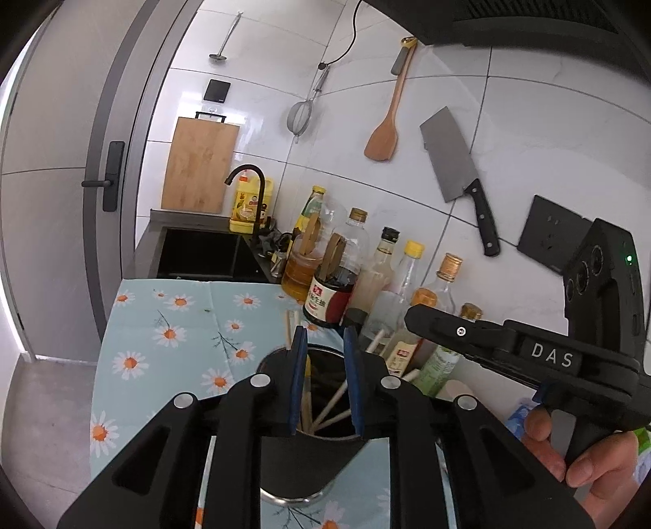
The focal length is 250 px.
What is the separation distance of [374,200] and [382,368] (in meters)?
0.51

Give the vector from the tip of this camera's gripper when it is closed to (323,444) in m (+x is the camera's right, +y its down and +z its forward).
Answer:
(-0.002, 0.076, 0.003)

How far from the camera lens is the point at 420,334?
14.9 centimetres

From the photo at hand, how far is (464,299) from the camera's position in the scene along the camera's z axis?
366mm

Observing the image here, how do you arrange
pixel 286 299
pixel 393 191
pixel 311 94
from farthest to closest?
pixel 311 94 > pixel 286 299 > pixel 393 191

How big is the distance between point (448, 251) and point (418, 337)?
16.0cm

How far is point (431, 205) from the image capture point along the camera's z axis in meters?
0.43

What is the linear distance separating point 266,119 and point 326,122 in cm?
28.5

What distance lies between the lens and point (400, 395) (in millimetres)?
72

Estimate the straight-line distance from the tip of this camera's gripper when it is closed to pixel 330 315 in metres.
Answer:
0.41

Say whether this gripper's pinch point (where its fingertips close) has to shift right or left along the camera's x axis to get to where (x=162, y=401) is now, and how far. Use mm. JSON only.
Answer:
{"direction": "left", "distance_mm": 220}

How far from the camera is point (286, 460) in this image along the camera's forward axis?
0.15 m

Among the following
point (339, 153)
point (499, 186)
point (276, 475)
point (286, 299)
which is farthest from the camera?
point (339, 153)

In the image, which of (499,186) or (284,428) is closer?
(284,428)

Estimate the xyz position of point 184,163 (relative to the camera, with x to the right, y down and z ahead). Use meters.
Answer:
(-0.537, -0.406, 0.766)

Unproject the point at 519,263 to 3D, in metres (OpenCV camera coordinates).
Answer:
(0.282, -0.012, 0.291)

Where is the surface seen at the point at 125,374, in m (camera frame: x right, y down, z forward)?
(-0.293, 0.149, 0.252)

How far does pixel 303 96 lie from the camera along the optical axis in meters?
0.86

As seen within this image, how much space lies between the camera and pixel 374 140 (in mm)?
537

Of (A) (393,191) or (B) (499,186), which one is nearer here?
(B) (499,186)

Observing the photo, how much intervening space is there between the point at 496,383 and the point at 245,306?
0.51 meters

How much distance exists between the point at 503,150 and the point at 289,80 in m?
0.89

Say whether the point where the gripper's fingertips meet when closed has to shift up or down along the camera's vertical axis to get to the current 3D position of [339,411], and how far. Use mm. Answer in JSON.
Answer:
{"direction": "down", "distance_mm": 100}

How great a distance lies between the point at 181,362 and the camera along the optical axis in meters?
0.33

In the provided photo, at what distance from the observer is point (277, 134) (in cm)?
91.0

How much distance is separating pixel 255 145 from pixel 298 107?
23.2 centimetres

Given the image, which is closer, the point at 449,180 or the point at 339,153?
the point at 449,180
